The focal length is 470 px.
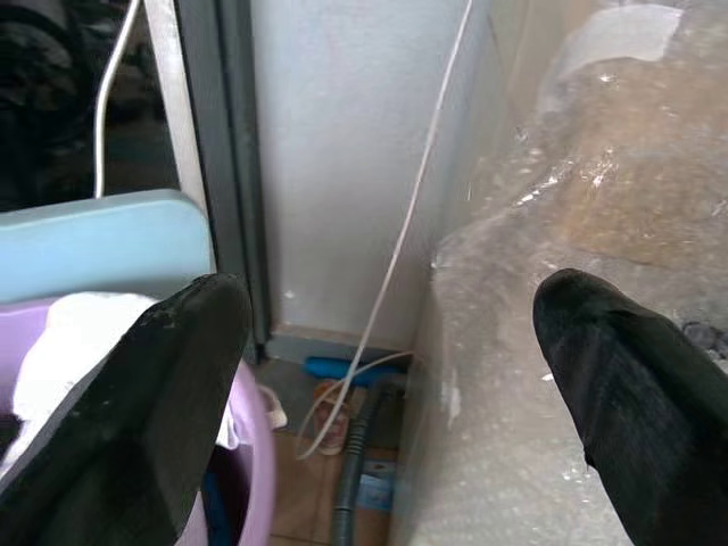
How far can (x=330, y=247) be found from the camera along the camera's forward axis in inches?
35.02

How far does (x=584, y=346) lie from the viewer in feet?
0.27

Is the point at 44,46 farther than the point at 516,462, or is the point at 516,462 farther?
the point at 44,46

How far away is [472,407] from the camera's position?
0.861 ft

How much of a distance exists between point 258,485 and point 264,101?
60.9 centimetres

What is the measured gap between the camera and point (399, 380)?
0.93 m

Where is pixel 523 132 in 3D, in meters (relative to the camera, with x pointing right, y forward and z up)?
(0.065, 0.193, 0.059)

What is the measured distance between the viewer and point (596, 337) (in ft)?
0.25

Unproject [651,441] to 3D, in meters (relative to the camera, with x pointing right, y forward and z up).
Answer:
(0.040, 0.065, -0.024)

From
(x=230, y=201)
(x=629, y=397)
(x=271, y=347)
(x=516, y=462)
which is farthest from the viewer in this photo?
(x=271, y=347)

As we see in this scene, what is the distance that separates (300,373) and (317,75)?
2.026 ft

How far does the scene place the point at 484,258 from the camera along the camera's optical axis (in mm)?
195

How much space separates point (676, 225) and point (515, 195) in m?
0.06

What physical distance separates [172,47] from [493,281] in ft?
2.24

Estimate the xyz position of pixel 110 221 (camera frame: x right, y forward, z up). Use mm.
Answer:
(-220, 390, 43)

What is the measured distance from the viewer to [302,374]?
1.01 meters

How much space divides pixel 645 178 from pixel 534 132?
5.2 cm

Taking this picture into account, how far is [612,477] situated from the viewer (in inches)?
2.95

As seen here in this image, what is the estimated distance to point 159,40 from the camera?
67.1 cm

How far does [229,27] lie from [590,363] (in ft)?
2.26

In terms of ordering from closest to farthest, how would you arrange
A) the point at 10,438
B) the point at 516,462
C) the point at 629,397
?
1. the point at 629,397
2. the point at 516,462
3. the point at 10,438

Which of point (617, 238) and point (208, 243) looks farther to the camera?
point (208, 243)

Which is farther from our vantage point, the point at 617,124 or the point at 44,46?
the point at 44,46
